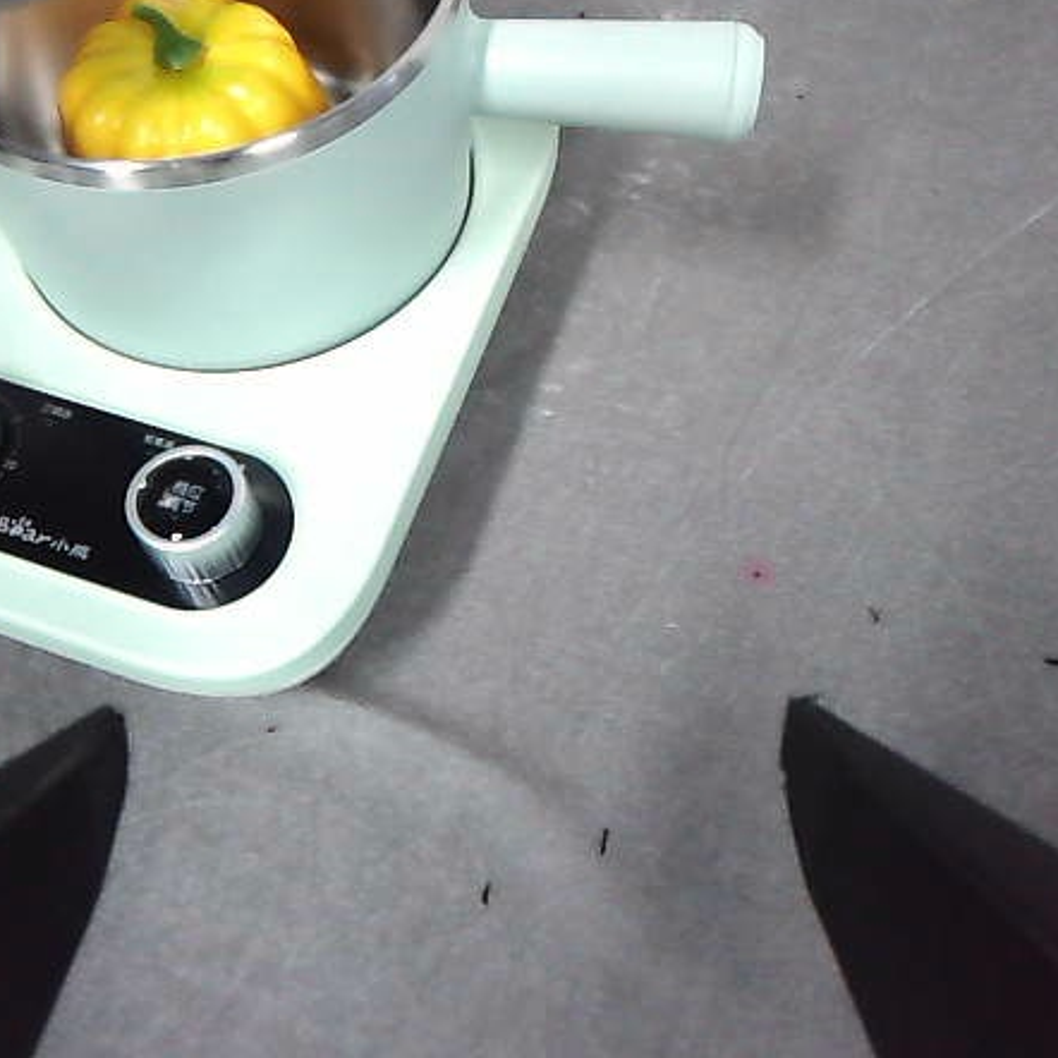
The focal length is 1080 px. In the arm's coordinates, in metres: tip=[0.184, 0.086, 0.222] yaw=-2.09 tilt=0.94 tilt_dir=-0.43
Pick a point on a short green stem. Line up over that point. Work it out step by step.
Short green stem: pixel (178, 49)
Going straight down, the gripper lands at: (535, 989)
Offset right in the picture ≈ -0.093 m
Offset up in the picture ≈ 0.239 m
Picture right, in the arm's axes = (cos(yaw), sin(yaw)) = (cos(-2.09), sin(-2.09)) = (-0.496, -0.868)
Picture up, in the arm's axes = (-sin(yaw), cos(yaw)) = (0.868, -0.496)
Move = offset right × picture right + offset up × picture up = -0.093 × (-0.496, -0.868) + 0.239 × (0.868, -0.496) = (0.254, -0.038) m
Goal = tip + move = (0.184, 0.086) + (0.254, -0.038) = (0.438, 0.048) m
Length of the move = √(0.254² + (-0.038)²) = 0.257 m
Lined up already (within 0.02 m)? 0.257 ≥ 0.02, so no
